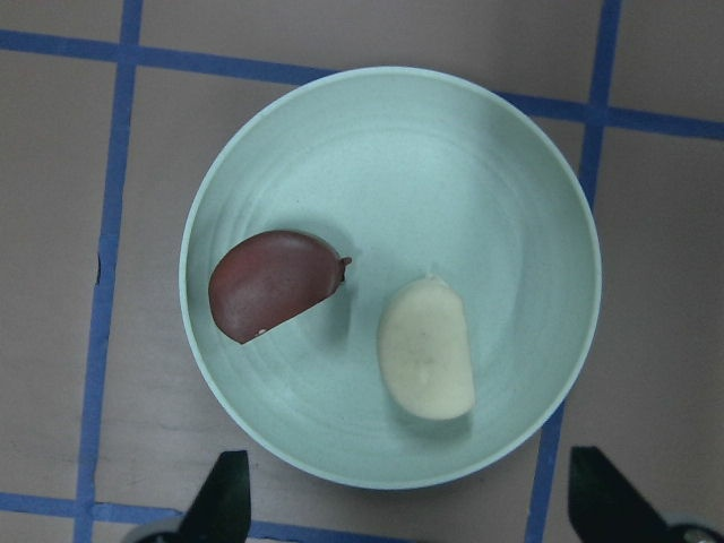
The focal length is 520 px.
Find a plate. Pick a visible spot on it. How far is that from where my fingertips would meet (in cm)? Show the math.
Where the fingertips would meet: at (405, 461), depth ≈ 16.0 cm
Plate: at (408, 166), depth ≈ 26.6 cm
Ahead = object depth - fingertip depth = 26.6 - 16.0 = 10.6 cm
Right of the fingertips ≈ 1.0 cm
Down from the fingertips ≈ -11.1 cm
Straight-line distance = √(ahead² + right² + down²) = √(10.6² + 1.0² + (-11.1)²) = 15.4 cm
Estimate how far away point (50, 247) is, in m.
0.270
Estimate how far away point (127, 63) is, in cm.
26.5
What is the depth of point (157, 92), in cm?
26.6
